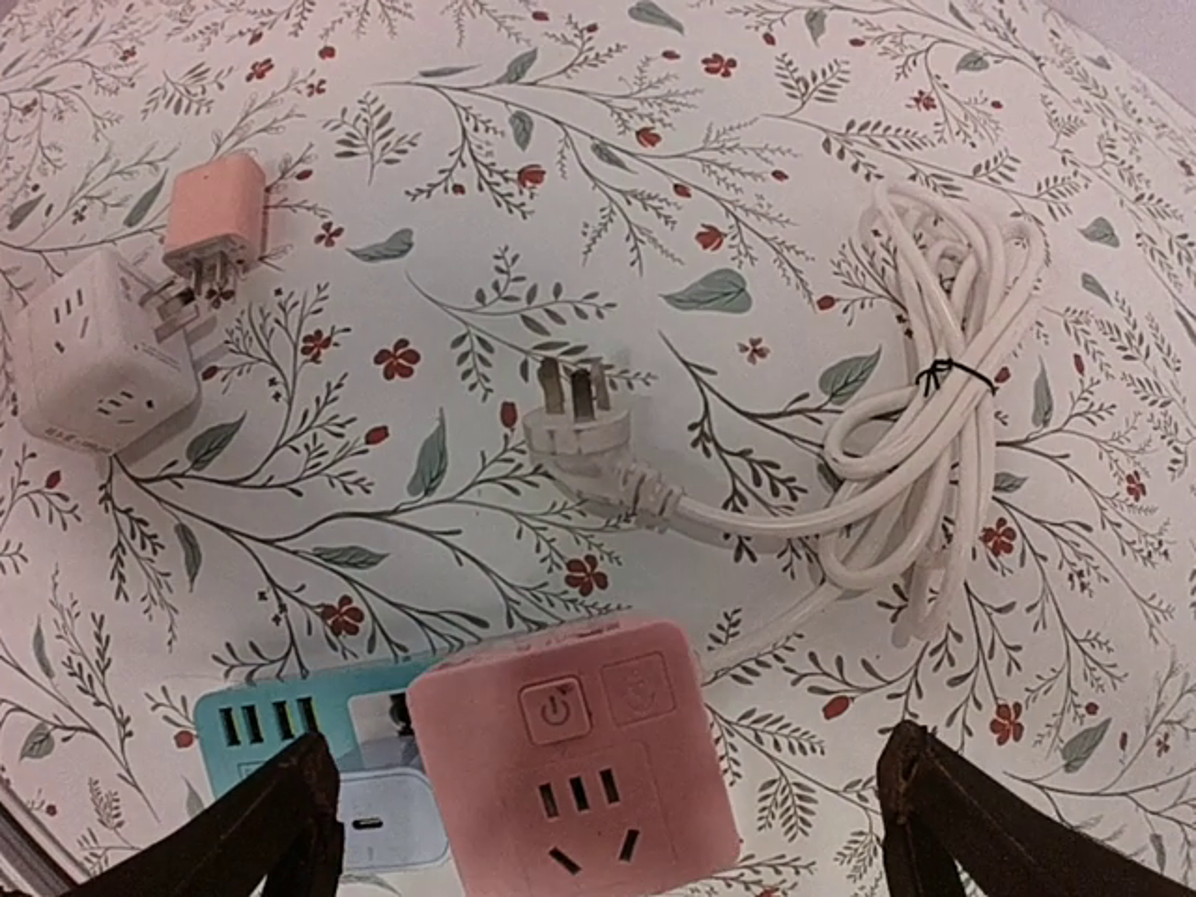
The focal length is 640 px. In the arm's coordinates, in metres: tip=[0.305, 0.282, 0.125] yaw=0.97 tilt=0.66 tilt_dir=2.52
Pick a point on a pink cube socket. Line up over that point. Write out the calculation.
Pink cube socket: at (570, 757)
Where the gripper would land: (605, 738)
Offset right in the image ≈ -0.007 m
Offset up in the image ≈ -0.004 m
Image right, in the arm's axes = (cos(yaw), sin(yaw)) = (cos(0.97), sin(0.97)) = (0.565, 0.825)
Image up, in the arm's axes = (-sin(yaw), cos(yaw)) = (-0.825, 0.565)
Move = offset right * image right + offset up * image up = -0.007 * (0.565, 0.825) + (-0.004) * (-0.825, 0.565) = (-0.001, -0.008) m
Target = tip + move = (0.305, 0.282) + (-0.001, -0.008) = (0.304, 0.274) m
Distance to move = sqrt((-0.001)^2 + (-0.008)^2) = 0.008 m
Lined up before moving (within 0.02 m)? 0.008 < 0.02, so yes
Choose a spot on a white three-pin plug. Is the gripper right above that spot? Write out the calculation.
White three-pin plug: at (589, 447)
Where the gripper would land: (605, 738)
Offset right in the image ≈ -0.002 m
Offset up in the image ≈ 0.072 m
Image right, in the arm's axes = (cos(yaw), sin(yaw)) = (cos(0.97), sin(0.97)) = (0.565, 0.825)
Image up, in the arm's axes = (-sin(yaw), cos(yaw)) = (-0.825, 0.565)
Move = offset right * image right + offset up * image up = -0.002 * (0.565, 0.825) + 0.072 * (-0.825, 0.565) = (-0.061, 0.039) m
Target = tip + move = (0.305, 0.282) + (-0.061, 0.039) = (0.244, 0.321) m
Distance to move = sqrt((-0.061)^2 + 0.039^2) = 0.072 m
Lined up (within 0.02 m)? 0.072 >= 0.02, so no
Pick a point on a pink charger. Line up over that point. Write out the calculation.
Pink charger: at (215, 206)
Where the gripper would land: (605, 738)
Offset right in the image ≈ -0.153 m
Offset up in the image ≈ 0.175 m
Image right, in the arm's axes = (cos(yaw), sin(yaw)) = (cos(0.97), sin(0.97)) = (0.565, 0.825)
Image up, in the arm's axes = (-sin(yaw), cos(yaw)) = (-0.825, 0.565)
Move = offset right * image right + offset up * image up = -0.153 * (0.565, 0.825) + 0.175 * (-0.825, 0.565) = (-0.231, -0.027) m
Target = tip + move = (0.305, 0.282) + (-0.231, -0.027) = (0.074, 0.255) m
Distance to move = sqrt((-0.231)^2 + (-0.027)^2) = 0.233 m
Lined up before moving (within 0.02 m)? 0.233 >= 0.02, so no
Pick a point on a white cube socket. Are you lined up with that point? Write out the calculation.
White cube socket: at (94, 354)
Where the gripper would land: (605, 738)
Offset right in the image ≈ -0.172 m
Offset up in the image ≈ 0.102 m
Image right, in the arm's axes = (cos(yaw), sin(yaw)) = (cos(0.97), sin(0.97)) = (0.565, 0.825)
Image up, in the arm's axes = (-sin(yaw), cos(yaw)) = (-0.825, 0.565)
Move = offset right * image right + offset up * image up = -0.172 * (0.565, 0.825) + 0.102 * (-0.825, 0.565) = (-0.181, -0.084) m
Target = tip + move = (0.305, 0.282) + (-0.181, -0.084) = (0.124, 0.198) m
Distance to move = sqrt((-0.181)^2 + (-0.084)^2) = 0.200 m
Lined up (within 0.02 m)? 0.200 >= 0.02, so no
